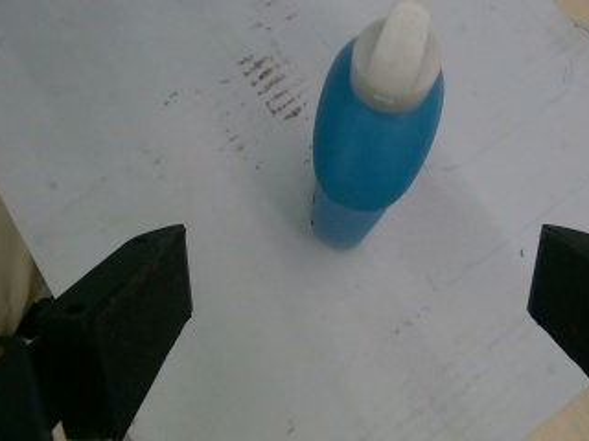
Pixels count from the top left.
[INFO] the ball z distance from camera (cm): ball not visible
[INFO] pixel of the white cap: (398,48)
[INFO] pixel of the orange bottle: orange bottle not found
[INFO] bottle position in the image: (370,146)
